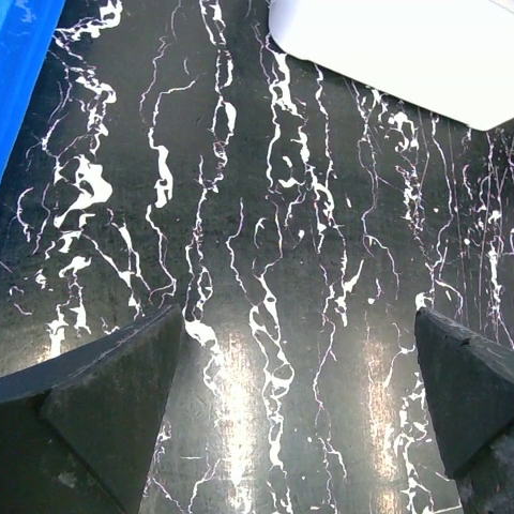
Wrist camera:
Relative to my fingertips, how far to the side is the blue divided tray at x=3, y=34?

0.172 meters left

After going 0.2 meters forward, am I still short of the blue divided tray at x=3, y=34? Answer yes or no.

No

